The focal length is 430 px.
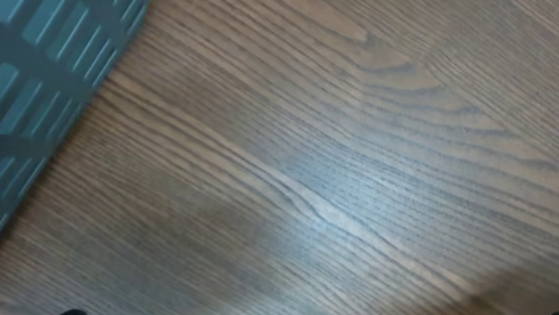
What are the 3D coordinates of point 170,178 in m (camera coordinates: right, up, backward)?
(-0.073, -0.015, -0.299)

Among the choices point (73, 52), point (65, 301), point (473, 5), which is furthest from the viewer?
point (473, 5)

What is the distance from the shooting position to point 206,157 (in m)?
0.302

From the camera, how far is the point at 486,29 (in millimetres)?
329

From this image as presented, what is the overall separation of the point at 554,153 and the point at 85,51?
1.096ft

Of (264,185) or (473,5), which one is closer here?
(264,185)

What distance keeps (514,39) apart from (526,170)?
10.4 centimetres

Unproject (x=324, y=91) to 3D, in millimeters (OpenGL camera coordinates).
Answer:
(33, 47, -313)

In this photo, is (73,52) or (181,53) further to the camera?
(181,53)

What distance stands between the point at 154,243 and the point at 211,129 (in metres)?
0.087

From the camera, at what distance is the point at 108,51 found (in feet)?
0.793

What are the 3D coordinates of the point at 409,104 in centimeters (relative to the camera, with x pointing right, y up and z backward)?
(9.7, 4.0, -31.9)

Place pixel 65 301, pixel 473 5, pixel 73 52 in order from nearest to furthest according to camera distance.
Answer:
pixel 73 52, pixel 65 301, pixel 473 5

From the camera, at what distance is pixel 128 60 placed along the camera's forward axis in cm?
30.2

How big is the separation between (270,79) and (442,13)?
0.142 meters

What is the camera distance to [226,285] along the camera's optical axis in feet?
0.977

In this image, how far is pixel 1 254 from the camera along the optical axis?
287 millimetres

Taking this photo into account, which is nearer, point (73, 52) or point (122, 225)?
point (73, 52)

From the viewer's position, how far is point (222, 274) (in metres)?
0.298

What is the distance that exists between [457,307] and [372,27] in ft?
0.723

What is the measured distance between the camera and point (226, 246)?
29.9 centimetres

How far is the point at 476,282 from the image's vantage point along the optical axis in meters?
0.315

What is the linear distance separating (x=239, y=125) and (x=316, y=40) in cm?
8.3
